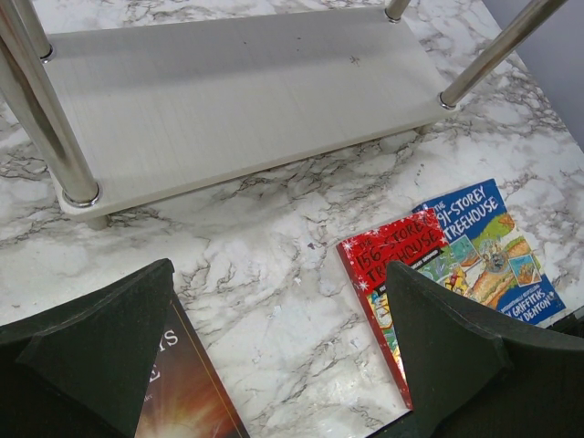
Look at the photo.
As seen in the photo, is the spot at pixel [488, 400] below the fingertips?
yes

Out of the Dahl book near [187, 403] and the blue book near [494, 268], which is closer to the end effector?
the Dahl book

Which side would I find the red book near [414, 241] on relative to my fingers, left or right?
right

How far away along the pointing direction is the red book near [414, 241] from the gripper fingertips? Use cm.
18.4 cm

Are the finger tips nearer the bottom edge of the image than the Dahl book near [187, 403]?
no

